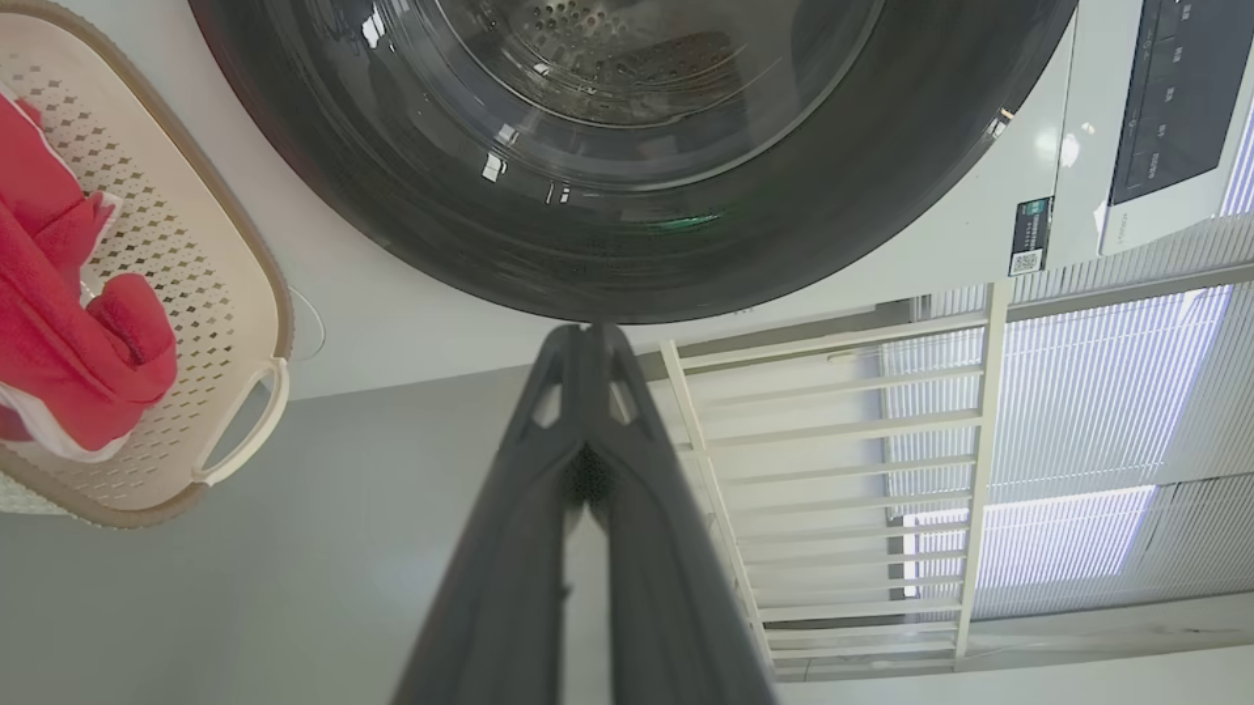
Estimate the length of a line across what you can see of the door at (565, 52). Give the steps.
True span ≈ 47.5 cm
Endpoints: (214, 52), (1051, 52)
Apparent span = 1051 - 214 = 837 px
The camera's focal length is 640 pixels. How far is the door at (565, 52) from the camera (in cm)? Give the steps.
Depth = focal length × true span / apparent span = 640 × 47.5 / 837 = 36.3 cm
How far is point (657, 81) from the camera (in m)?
0.438
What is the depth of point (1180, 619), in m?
2.565
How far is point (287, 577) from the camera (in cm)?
63.6
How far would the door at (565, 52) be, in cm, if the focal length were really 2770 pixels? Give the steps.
Depth = focal length × true span / apparent span = 2770 × 47.5 / 837 = 157.2 cm
